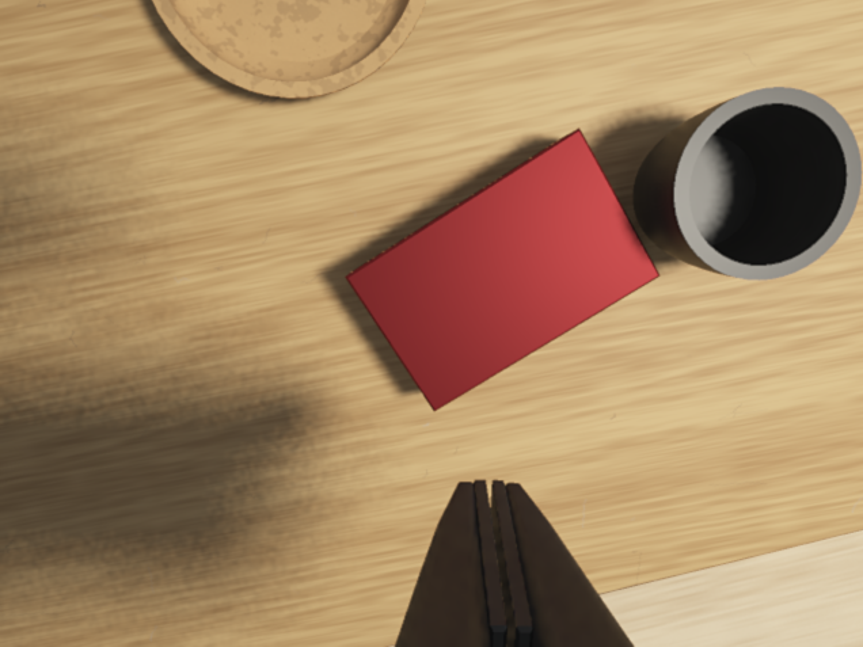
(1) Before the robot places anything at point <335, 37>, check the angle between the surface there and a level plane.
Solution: about 0 deg
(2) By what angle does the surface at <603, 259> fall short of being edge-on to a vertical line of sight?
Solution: about 90 deg
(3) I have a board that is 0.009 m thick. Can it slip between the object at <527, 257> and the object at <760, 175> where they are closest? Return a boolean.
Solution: false
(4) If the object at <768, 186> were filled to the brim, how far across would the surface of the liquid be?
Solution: about 0.040 m
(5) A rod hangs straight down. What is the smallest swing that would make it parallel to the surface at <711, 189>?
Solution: about 90 deg
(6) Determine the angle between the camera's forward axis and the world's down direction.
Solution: about 11 deg
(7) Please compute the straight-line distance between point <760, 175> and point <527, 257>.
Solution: about 0.079 m
